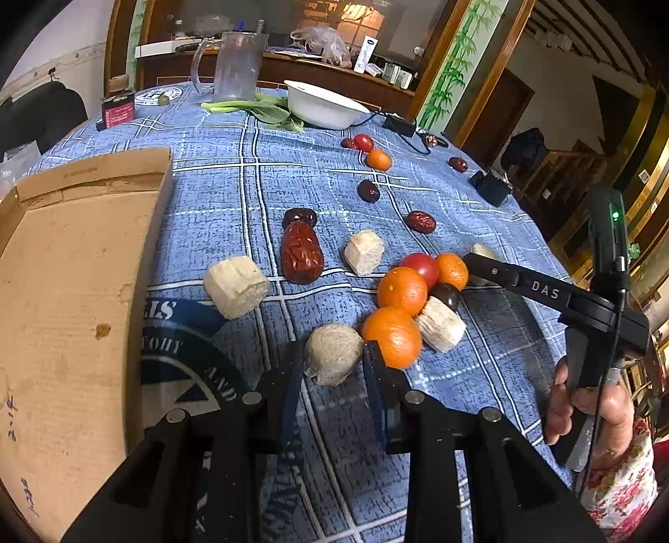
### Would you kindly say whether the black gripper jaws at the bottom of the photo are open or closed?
Open

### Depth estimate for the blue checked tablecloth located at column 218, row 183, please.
0.207 metres

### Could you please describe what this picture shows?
Black gripper jaws reach over a table with a blue patterned cloth, where small fruits, dates and pale chunks are scattered near a cardboard box, while a person's hand holds another black gripper device at the right.

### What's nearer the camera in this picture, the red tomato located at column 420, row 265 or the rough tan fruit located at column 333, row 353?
the rough tan fruit

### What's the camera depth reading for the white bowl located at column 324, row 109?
0.320 metres

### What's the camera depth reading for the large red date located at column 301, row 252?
0.151 metres

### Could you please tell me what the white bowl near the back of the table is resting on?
The blue patterned cloth

